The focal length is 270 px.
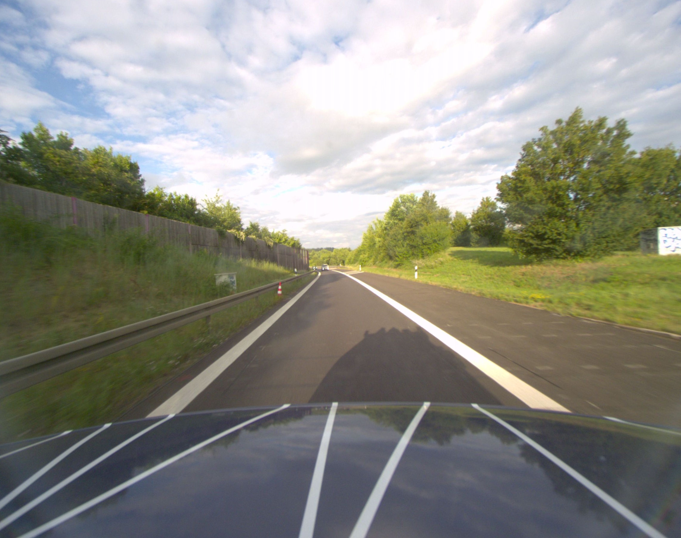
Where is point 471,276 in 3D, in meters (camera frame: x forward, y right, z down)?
(18.60, 8.93, 0.50)

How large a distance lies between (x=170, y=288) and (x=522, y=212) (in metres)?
16.6

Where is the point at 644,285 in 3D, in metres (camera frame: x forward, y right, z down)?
(9.51, 10.43, 0.54)

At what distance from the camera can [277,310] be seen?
10264 millimetres

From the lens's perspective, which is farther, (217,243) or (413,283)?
(217,243)

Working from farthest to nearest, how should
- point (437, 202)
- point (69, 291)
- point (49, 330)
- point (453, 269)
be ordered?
1. point (437, 202)
2. point (453, 269)
3. point (69, 291)
4. point (49, 330)

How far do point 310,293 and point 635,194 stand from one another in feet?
50.7

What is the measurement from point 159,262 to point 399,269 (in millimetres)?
30247

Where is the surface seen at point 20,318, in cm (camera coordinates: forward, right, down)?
(525, -630, 98)

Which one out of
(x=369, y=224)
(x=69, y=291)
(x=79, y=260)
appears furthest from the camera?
(x=369, y=224)

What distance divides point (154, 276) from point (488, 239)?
43409mm

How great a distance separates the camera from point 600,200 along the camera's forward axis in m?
11.9

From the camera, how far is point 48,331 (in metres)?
5.45

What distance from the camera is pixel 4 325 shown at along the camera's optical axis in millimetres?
5048

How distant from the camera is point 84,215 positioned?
12304 mm

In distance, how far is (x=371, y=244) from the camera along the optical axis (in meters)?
66.8

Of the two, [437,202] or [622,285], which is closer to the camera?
[622,285]

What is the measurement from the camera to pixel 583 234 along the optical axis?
1264cm

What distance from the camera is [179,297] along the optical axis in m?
10.7

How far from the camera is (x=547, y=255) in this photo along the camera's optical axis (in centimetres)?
1427

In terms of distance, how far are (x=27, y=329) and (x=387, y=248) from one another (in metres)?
46.4

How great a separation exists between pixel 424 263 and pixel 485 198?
21489 millimetres

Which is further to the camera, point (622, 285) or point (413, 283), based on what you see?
point (413, 283)
